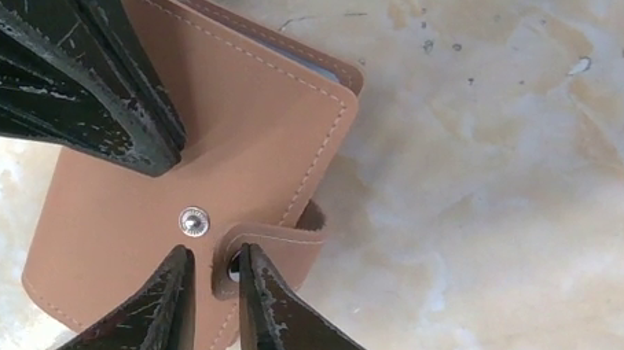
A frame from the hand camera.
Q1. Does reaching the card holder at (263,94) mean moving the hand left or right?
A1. Right

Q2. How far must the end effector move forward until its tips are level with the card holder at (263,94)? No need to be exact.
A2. 3 cm

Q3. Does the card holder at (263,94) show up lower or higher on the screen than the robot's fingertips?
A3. Higher

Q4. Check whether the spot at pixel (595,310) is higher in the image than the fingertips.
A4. No

